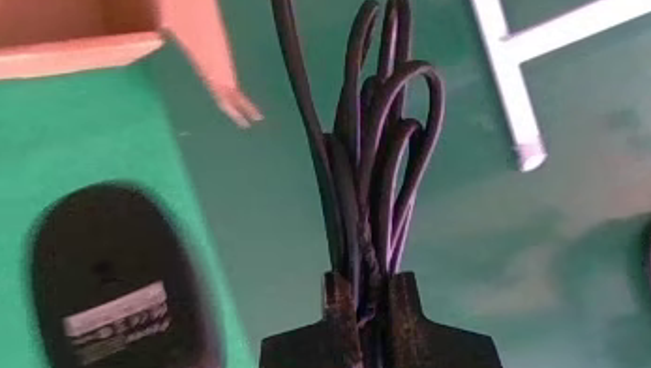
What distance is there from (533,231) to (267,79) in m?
0.233

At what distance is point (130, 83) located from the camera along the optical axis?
1.407 ft

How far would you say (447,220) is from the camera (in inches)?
21.32

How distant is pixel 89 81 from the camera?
415 millimetres

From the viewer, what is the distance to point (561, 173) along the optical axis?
2.029ft

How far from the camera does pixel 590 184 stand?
0.634 metres

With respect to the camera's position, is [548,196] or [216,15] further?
[548,196]

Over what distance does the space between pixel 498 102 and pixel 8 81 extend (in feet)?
1.098

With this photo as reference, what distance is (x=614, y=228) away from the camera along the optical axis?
644mm

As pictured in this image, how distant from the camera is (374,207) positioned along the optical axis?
0.157m

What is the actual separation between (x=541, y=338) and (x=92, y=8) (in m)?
0.365

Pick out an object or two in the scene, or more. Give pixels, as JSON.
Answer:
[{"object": "black mouse", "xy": [124, 305]}]

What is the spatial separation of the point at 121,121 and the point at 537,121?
1.051ft

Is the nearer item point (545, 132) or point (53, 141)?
point (53, 141)

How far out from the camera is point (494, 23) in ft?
1.942

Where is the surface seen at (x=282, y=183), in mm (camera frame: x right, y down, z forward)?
(-25, 1, 473)

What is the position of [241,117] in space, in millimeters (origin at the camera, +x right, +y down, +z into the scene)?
(-47, -36, 460)
